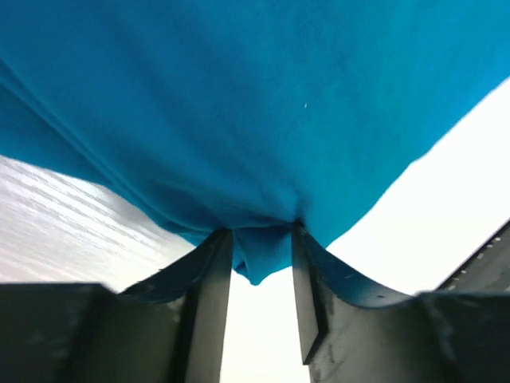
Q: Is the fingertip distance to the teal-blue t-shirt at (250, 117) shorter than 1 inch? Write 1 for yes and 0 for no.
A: 0
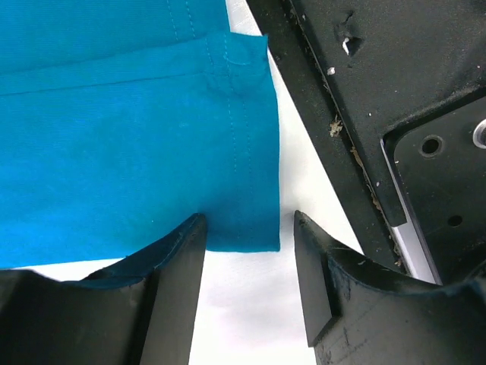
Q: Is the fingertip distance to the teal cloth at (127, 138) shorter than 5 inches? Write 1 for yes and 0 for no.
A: 1
